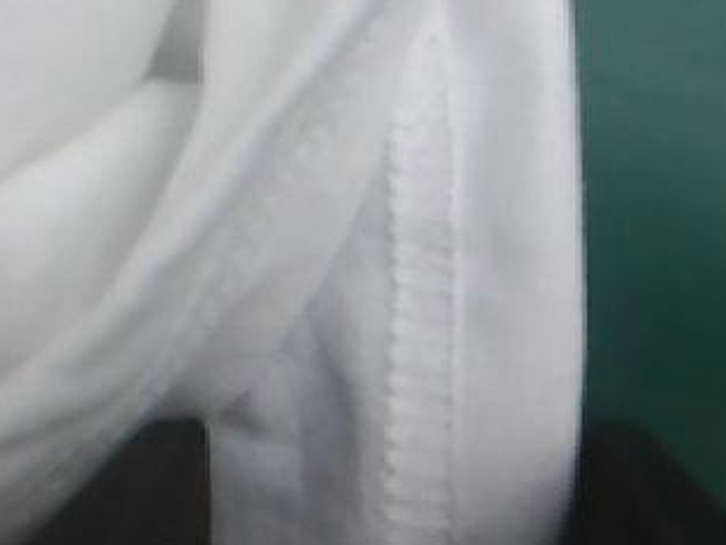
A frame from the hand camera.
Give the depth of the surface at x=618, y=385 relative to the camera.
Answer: 4.5 inches.
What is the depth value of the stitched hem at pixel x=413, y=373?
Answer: 4.3 inches.
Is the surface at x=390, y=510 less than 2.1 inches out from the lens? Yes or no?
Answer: No.
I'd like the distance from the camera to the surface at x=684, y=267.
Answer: 4.3 inches.
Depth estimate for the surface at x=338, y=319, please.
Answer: 4.3 inches.
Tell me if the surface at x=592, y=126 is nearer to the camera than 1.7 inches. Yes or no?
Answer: No.
